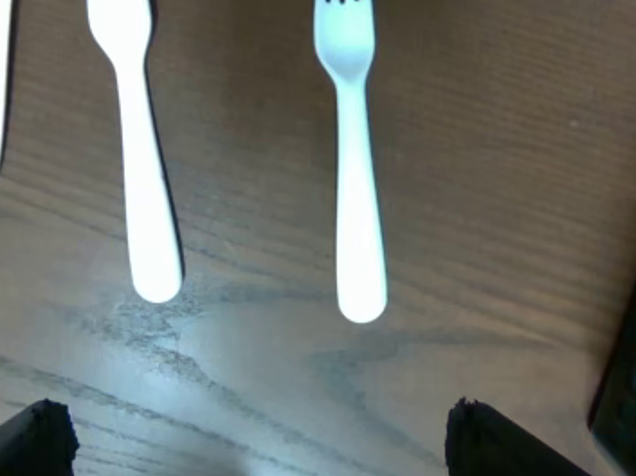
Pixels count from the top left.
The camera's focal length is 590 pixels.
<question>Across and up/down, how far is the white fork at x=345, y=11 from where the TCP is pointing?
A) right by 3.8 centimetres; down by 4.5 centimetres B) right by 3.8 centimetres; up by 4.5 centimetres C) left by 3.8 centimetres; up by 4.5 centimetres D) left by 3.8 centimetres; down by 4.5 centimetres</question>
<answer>B) right by 3.8 centimetres; up by 4.5 centimetres</answer>
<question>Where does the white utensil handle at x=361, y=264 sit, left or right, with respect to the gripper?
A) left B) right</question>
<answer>B) right</answer>
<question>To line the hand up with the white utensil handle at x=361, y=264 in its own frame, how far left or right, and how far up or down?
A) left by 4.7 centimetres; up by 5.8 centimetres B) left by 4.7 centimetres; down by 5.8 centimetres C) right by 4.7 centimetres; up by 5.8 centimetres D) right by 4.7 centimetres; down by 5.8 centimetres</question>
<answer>D) right by 4.7 centimetres; down by 5.8 centimetres</answer>
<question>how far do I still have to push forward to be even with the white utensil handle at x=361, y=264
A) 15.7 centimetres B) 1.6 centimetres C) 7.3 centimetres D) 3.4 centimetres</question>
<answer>A) 15.7 centimetres</answer>
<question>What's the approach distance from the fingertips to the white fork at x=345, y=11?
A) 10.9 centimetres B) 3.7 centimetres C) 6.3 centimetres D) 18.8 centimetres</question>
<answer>D) 18.8 centimetres</answer>
